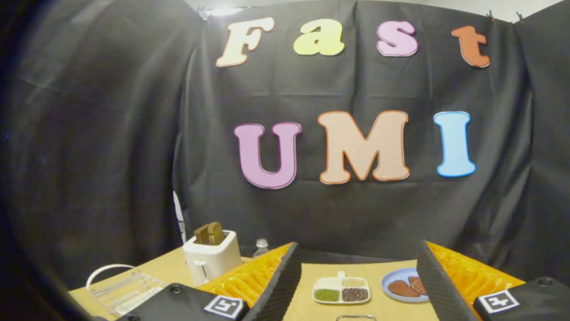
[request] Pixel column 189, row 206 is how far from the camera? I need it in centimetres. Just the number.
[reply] 115.3
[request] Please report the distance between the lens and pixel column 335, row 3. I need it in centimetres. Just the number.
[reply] 104.8
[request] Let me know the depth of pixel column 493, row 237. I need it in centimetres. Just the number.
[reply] 68.0
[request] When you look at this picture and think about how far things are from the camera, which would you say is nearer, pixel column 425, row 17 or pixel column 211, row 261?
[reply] pixel column 211, row 261
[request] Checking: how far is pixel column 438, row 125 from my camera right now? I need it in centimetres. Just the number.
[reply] 84.0
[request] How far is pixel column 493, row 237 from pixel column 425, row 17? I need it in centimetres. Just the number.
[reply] 134.7
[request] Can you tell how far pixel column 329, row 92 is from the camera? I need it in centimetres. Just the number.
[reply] 99.0
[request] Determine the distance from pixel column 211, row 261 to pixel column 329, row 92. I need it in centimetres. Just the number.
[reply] 86.4
